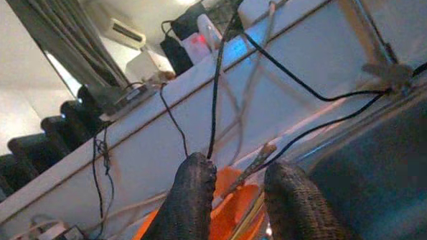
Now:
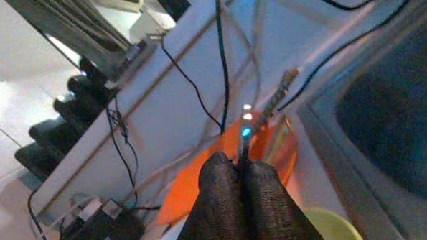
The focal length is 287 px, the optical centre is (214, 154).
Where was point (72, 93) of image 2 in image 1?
[63, 116]
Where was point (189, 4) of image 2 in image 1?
[192, 64]
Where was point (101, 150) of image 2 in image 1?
[78, 176]
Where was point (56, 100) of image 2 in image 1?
[45, 119]
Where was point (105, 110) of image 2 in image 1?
[92, 139]
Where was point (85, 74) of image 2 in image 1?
[80, 101]
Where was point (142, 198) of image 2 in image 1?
[107, 231]
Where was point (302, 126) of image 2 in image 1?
hidden
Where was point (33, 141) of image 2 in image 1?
[9, 152]
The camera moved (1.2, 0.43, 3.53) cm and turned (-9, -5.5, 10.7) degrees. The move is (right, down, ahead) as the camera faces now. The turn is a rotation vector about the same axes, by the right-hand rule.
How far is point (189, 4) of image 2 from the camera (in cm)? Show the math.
Same point in image 1: (192, 64)
Lens distortion: small
Corrected for the turn = (192, 64) rotated by (9, 5.5, -10.7) degrees = (197, 16)
Disparity in y = 16 − 4 = 12 px
Pixels from centre = 16 − 154 = -138 px
Depth = (focal length × move down − pixels from centre × move ahead) / disparity = (287 × 0.43 − (-138) × 3.53) / 12 = (123.41 − (-487.14)) / 12 = 610.55 / 12 = 50.9 cm
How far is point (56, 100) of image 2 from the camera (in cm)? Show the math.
Same point in image 1: (45, 119)
Lens distortion: small
Corrected for the turn = (45, 119) rotated by (9, 5.5, -10.7) degrees = (69, 104)
Disparity in x = 69 − 56 = 13 px
Pixels from centre = 69 − 214 = -145 px
Depth = (focal length × move right − pixels from centre × move ahead) / disparity = (287 × 1.2 − (-145) × 3.53) / 13 = (344.4 − (-511.85)) / 13 = 856.25 / 13 = 65.9 cm
